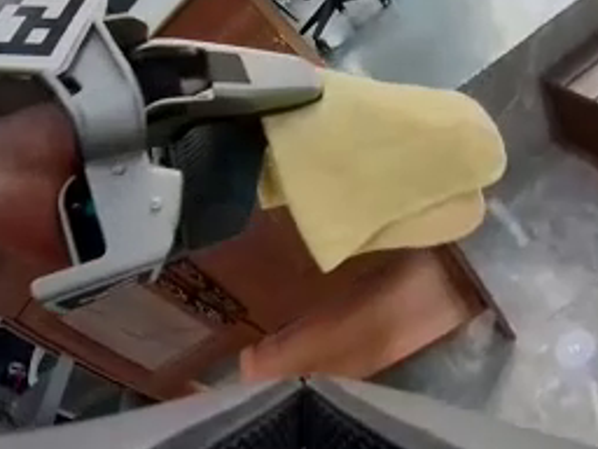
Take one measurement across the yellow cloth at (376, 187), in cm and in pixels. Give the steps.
Physical size ≈ 10.5 cm
Edge pixels: (366, 251), (394, 85)
Size in pixels = sqrt((394 - 366)^2 + (251 - 85)^2) = 168 px
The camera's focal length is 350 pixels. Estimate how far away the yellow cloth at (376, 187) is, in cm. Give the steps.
Depth = focal length * physical size / size in pixels = 350 * 10.5 / 168 = 21.9 cm
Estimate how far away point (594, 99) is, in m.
0.570
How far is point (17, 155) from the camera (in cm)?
12.4
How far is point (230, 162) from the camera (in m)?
0.201
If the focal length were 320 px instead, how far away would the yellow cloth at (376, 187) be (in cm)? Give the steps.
Depth = focal length * physical size / size in pixels = 320 * 10.5 / 168 = 20.0 cm
